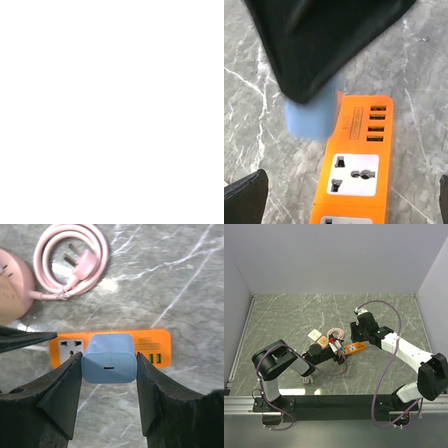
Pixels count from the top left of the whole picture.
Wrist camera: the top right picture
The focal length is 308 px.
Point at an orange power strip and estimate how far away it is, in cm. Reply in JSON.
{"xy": [351, 214], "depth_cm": 19.8}
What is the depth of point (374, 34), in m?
0.097
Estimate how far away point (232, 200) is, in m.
0.110
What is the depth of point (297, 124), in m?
0.159
